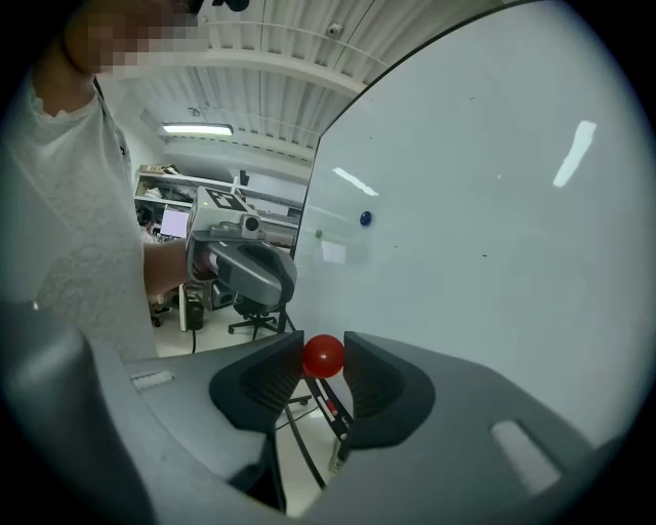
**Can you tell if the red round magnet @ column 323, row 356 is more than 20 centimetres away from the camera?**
No.

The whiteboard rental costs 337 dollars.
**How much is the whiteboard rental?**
337 dollars

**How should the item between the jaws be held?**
Grip it firmly by its sides.

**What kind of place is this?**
It looks like a lab or workshop with a large whiteboard and cluttered shelves.

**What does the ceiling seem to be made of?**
It seems to be made of corrugated metal panels.

